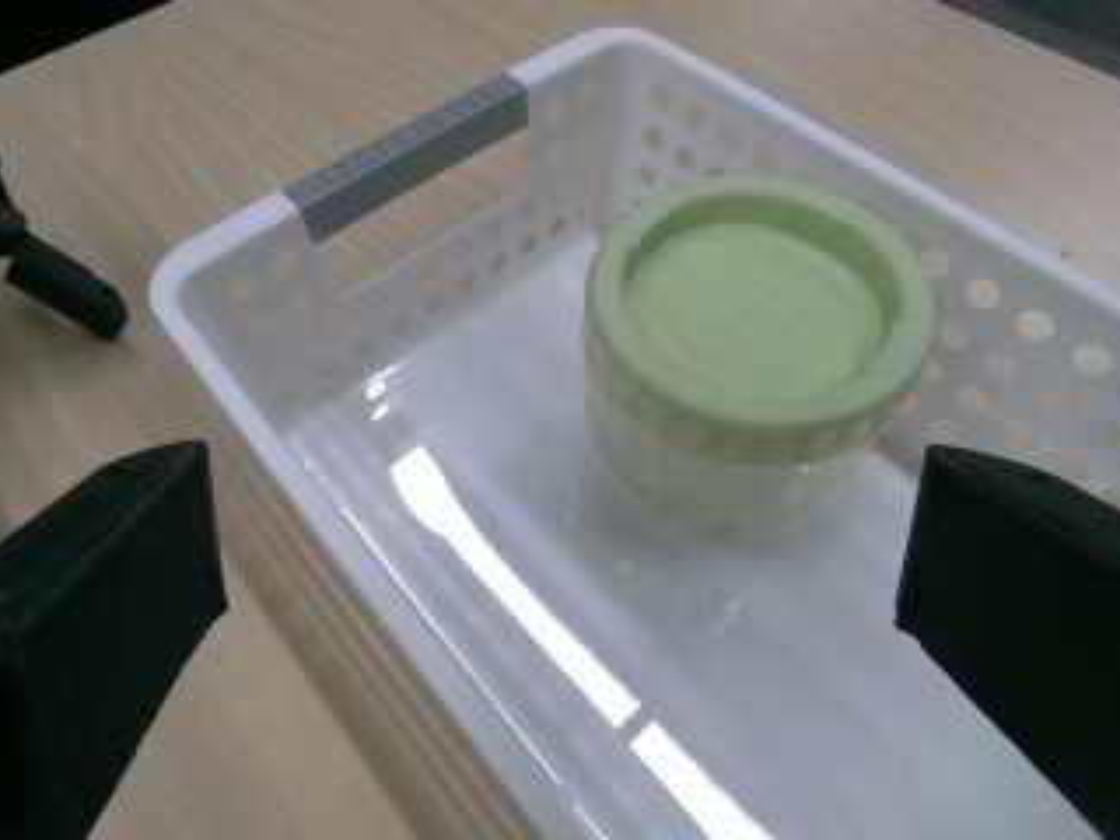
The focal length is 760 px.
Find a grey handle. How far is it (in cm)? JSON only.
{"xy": [348, 187], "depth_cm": 20.9}
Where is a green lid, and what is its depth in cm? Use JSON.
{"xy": [761, 299], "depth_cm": 18.9}
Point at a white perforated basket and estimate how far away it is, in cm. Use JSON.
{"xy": [684, 684], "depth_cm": 20.4}
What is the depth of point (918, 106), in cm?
33.0
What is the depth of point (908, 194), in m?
0.196
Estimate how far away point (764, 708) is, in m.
0.199
